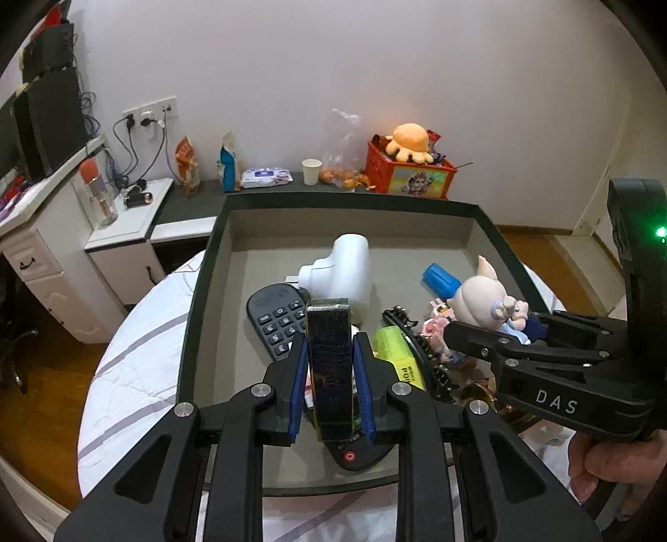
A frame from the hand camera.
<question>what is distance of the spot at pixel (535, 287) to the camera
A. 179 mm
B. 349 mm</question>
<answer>A</answer>
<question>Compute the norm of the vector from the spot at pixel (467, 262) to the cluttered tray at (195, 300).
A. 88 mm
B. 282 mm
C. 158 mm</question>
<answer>B</answer>
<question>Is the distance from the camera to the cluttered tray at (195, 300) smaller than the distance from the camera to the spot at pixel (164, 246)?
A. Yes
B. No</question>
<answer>A</answer>
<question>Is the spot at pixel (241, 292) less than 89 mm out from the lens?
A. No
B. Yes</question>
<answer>A</answer>
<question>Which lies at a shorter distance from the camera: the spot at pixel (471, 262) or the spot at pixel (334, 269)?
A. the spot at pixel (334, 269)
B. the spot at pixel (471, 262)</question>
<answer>A</answer>
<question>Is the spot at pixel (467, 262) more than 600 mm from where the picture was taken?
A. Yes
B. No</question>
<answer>B</answer>
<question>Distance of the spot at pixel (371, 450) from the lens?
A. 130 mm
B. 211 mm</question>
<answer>A</answer>
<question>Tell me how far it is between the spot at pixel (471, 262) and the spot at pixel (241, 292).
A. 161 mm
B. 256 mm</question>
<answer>B</answer>
